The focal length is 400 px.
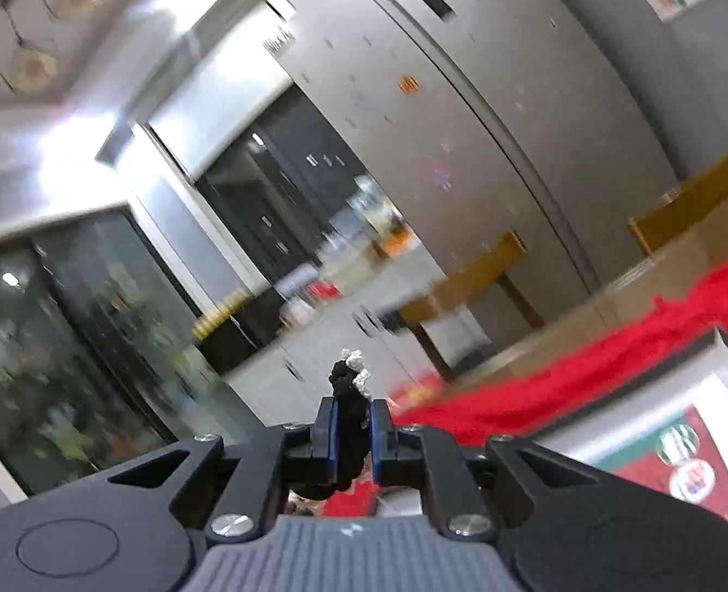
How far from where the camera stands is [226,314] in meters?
2.088

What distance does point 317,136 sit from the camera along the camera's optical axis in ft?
7.119

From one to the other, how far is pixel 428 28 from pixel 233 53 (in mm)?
1481

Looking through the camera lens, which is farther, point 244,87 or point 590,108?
point 244,87

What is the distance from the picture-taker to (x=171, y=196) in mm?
2393

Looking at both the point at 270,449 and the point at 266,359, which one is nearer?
the point at 270,449

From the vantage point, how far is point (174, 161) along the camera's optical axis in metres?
2.361

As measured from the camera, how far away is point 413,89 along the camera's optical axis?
47.71 inches

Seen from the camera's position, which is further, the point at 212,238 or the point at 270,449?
the point at 212,238

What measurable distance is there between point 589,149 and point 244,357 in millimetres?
1922

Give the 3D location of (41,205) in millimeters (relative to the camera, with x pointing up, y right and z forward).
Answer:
(532, -1809, 1713)

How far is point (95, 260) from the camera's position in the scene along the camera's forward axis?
200.8 cm

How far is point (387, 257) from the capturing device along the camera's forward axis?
2.003 m

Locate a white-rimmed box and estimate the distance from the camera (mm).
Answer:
[696,400], 208 mm

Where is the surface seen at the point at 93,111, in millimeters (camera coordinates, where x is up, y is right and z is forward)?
(1151, -1635, 1888)

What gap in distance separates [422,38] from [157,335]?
2.052 meters

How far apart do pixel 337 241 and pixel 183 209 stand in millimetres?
1167

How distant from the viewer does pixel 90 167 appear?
7.221ft
